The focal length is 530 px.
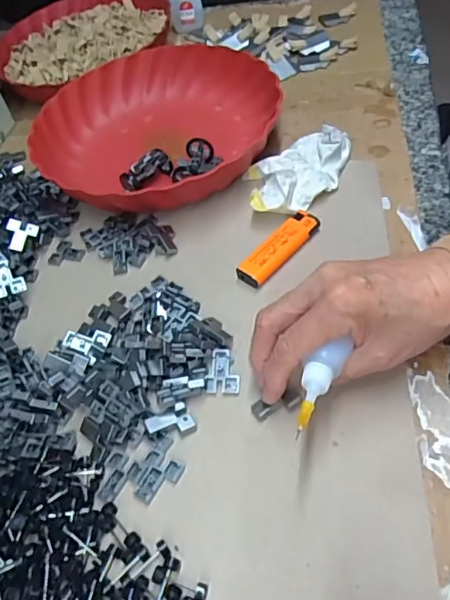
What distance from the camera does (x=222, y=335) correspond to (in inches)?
15.12

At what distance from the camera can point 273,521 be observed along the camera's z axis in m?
0.304

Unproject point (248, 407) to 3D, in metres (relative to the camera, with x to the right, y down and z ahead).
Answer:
(0.015, 0.071, 0.352)

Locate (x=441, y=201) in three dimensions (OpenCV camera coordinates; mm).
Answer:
(187, -85, 456)

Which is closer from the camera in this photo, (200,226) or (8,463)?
(8,463)

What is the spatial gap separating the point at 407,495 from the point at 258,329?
126 millimetres

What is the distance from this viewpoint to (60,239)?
48.5 centimetres

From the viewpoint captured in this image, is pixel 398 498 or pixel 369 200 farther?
pixel 369 200

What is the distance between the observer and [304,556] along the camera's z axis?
0.948ft

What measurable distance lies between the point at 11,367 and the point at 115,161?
0.253m

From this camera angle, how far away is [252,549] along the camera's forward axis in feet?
0.970

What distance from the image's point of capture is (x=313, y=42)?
63.6 centimetres

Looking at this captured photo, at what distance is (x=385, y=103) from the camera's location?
53.8cm

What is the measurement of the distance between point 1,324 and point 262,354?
22.2cm

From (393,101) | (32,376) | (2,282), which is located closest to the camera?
(32,376)

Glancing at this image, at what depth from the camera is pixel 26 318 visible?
43.6 cm

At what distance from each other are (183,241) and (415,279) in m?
0.214

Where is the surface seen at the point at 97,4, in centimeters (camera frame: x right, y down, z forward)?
(-18.2, -42.4, 73.9)

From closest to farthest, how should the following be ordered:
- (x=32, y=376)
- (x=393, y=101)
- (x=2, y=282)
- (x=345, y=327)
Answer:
1. (x=345, y=327)
2. (x=32, y=376)
3. (x=2, y=282)
4. (x=393, y=101)

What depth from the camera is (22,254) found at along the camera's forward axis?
0.462 metres

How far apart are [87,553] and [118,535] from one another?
0.063 ft

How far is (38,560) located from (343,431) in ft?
0.624
